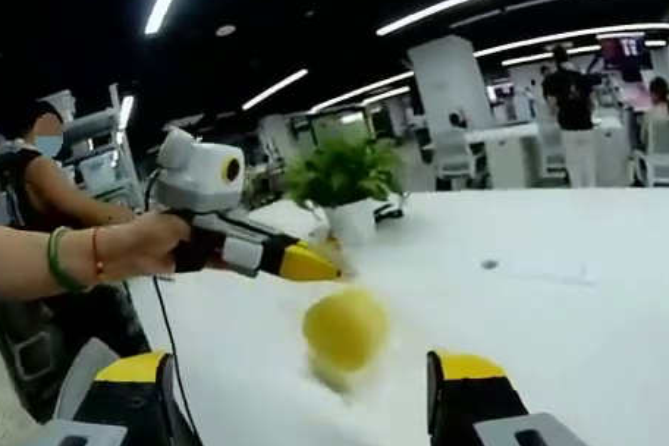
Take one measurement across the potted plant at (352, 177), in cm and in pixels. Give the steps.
Physical size ≈ 26.2 cm
Opposite edges: (324, 209), (383, 144)
Size in pixels = sqrt((383 - 324)^2 + (209 - 144)^2) = 88 px
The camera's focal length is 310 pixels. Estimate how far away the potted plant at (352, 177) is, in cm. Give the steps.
Depth = focal length * physical size / size in pixels = 310 * 26.2 / 88 = 92.3 cm
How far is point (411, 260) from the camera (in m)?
0.707
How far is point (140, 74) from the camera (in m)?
3.521
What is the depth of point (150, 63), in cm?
338.0
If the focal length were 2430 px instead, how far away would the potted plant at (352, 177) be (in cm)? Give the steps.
Depth = focal length * physical size / size in pixels = 2430 * 26.2 / 88 = 723.5 cm
